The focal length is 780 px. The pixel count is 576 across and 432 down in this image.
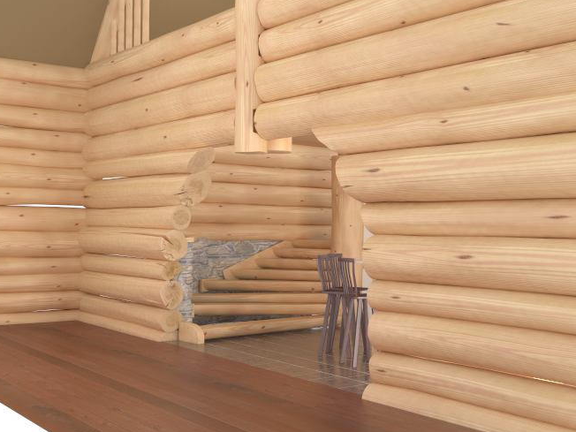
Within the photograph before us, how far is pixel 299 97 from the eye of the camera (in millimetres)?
8891

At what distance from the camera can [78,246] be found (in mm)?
13734

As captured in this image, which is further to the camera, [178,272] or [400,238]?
[178,272]

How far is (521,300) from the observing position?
20.8 feet

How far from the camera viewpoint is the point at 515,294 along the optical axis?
21.1ft

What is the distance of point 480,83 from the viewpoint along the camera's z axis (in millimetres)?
6681

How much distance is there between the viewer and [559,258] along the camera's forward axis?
599 cm

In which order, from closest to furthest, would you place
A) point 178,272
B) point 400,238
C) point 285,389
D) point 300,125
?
point 400,238
point 285,389
point 300,125
point 178,272

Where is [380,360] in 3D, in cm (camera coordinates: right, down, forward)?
(91, 142, 765)

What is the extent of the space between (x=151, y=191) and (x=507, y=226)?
655 cm

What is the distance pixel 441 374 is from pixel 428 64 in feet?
9.42

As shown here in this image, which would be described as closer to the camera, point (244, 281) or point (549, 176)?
point (549, 176)

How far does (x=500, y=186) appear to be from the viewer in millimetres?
6488

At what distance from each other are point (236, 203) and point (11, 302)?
4.08 metres

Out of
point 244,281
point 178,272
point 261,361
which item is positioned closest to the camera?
point 261,361

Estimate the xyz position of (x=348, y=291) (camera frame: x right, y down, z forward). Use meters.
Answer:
(0.74, 0.93, 9.59)

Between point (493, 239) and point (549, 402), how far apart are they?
142cm

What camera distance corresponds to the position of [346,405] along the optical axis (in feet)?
24.2

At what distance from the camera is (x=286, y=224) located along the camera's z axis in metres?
14.2

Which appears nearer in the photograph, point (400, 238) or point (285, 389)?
point (400, 238)

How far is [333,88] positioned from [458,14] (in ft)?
6.25

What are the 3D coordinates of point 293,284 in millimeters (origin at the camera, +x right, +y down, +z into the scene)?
(98, 1149, 13200)

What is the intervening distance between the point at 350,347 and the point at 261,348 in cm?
139
